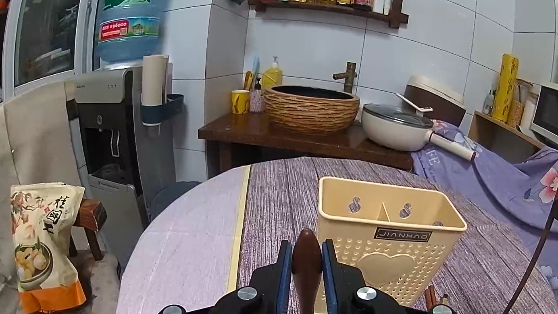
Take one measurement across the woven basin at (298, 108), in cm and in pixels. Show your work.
True size ≈ 33.6 cm
Edges: (266, 105), (355, 115)
Size in pixels = √((355 - 266)² + (115 - 105)²) = 90 px
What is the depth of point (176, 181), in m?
1.04
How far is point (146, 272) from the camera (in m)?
0.28
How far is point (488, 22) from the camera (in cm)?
87.4
